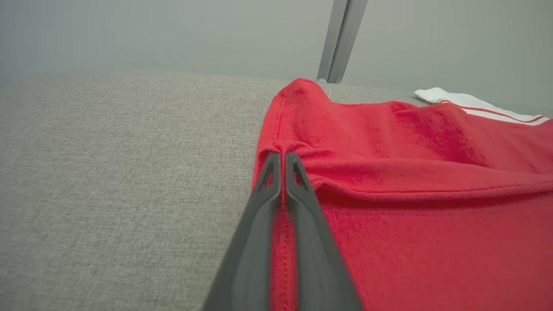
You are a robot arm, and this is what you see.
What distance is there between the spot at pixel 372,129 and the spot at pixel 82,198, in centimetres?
They're about 23.8 cm apart.
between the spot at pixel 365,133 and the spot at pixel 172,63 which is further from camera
The spot at pixel 172,63 is the farther one.
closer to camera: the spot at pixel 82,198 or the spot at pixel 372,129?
The spot at pixel 82,198 is nearer the lens.
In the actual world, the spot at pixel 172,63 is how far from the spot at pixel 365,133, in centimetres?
Roughly 53.3 cm in a straight line.
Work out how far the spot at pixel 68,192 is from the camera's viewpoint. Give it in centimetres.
I'd estimate 13.5 cm.
